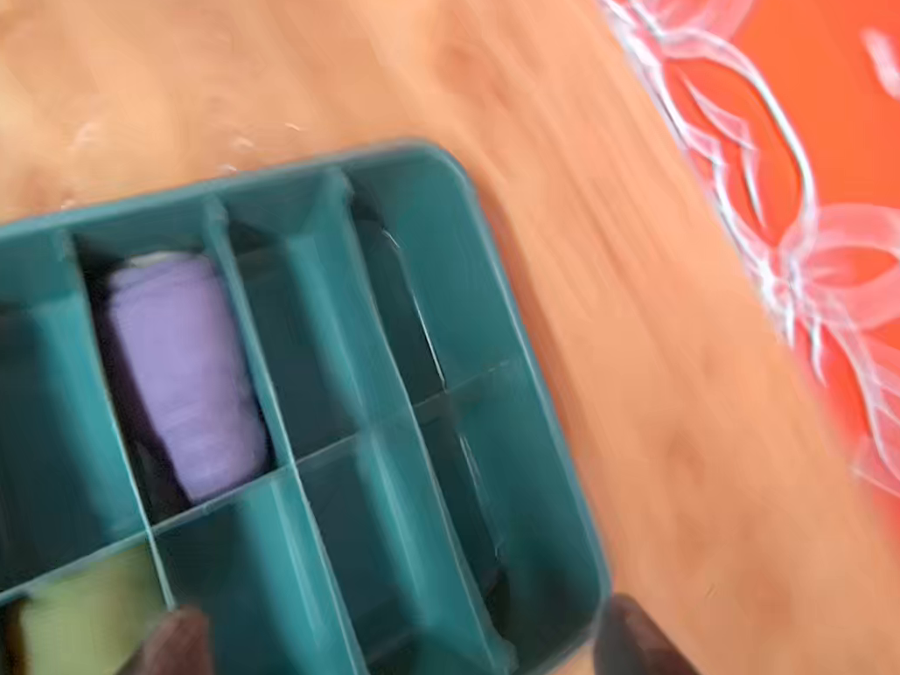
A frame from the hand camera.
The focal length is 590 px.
Input: Is moving the gripper left a move toward the purple roll?
Output: Yes.
Input: Does a forward translation of 7 centimeters leave the gripper's fingertips short of the point level with the purple roll?
Output: Yes.
